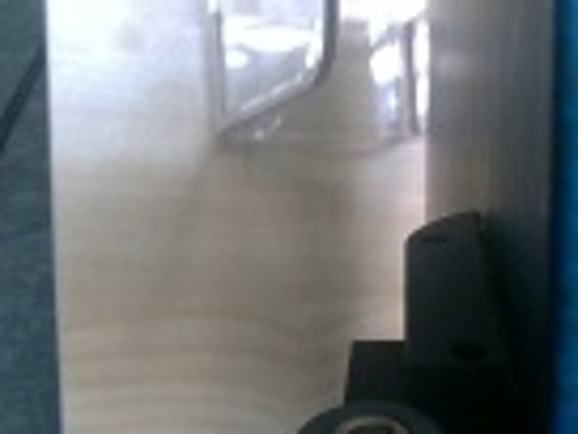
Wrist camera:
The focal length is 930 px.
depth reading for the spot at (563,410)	2.7 inches
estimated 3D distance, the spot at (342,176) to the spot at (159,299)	3.4 inches
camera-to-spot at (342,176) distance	14.9 inches
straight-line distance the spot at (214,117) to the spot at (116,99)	1.4 inches
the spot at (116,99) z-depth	14.1 inches
